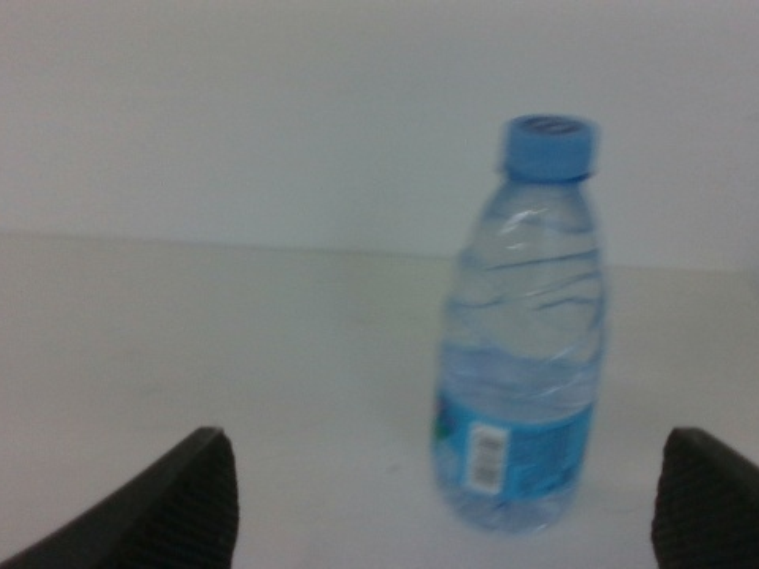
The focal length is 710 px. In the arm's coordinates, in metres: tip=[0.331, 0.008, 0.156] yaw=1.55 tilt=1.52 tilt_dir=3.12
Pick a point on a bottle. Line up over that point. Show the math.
Bottle: pixel (535, 261)
Spot straight below the gripper: below the picture
Offset right in the picture ~ 0.037 m
Offset up in the picture ~ 0.139 m
Picture right, in the arm's axes = (cos(yaw), sin(yaw)) = (cos(1.55), sin(1.55)) = (0.021, 1.000)
Picture up, in the arm's axes = (-sin(yaw), cos(yaw)) = (-1.000, 0.021)
Move = offset right * picture right + offset up * picture up = 0.037 * (0.021, 1.000) + 0.139 * (-1.000, 0.021) = (-0.138, 0.040) m
New position = tip + move = (0.331, 0.008) + (-0.138, 0.040) = (0.193, 0.048) m
Distance to move = sqrt((-0.138)**2 + 0.040**2) = 0.144 m
Lined up before moving (within 0.02 m)? 0.144 >= 0.02, so no
